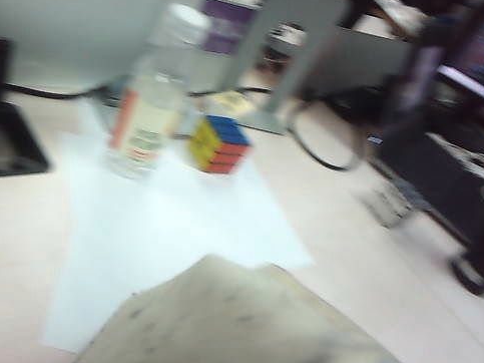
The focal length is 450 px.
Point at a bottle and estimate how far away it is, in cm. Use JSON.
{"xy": [155, 92], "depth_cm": 48.0}
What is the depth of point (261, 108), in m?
0.85
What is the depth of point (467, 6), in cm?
134.3
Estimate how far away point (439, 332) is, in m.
0.62
